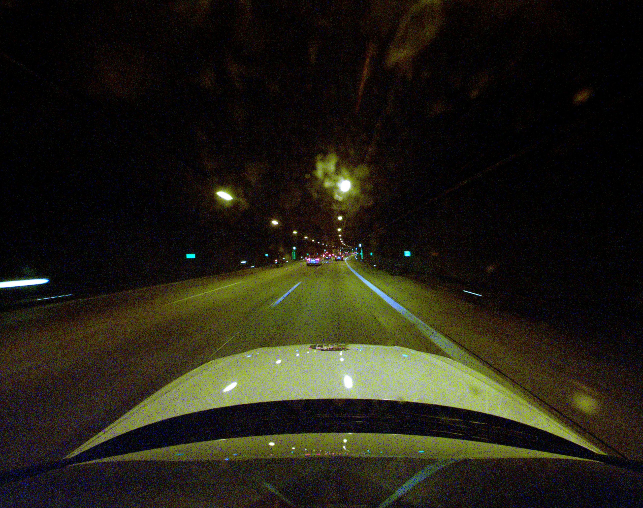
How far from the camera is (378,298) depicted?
8.18 m

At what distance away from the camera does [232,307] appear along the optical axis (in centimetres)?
692

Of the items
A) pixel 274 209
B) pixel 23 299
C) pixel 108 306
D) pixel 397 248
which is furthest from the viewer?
pixel 397 248

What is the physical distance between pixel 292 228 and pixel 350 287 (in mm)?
21452

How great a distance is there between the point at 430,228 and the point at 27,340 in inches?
579

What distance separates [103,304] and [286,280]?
7.97 m

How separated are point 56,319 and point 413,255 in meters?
16.4

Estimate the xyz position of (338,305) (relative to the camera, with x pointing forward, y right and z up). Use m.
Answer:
(7.00, 0.38, -1.52)

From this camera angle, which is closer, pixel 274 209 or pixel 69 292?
pixel 69 292

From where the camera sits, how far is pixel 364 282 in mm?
12450

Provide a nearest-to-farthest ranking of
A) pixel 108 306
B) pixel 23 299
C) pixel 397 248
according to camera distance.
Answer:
pixel 108 306
pixel 23 299
pixel 397 248

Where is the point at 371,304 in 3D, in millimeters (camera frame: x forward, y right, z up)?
(7170, 1363, -1526)

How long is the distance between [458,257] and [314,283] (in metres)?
6.76

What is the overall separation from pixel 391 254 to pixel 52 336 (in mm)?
21556

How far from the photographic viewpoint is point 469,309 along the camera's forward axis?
6.32m

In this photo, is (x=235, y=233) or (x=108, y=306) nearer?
(x=108, y=306)

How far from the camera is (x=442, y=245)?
39.3ft

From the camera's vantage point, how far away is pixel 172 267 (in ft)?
52.1

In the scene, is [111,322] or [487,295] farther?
[487,295]

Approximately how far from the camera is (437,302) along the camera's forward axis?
7.29m

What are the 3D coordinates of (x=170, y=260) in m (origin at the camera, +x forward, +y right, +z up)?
(15.69, -10.16, -0.47)

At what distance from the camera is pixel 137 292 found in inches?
402

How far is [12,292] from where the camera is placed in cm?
794
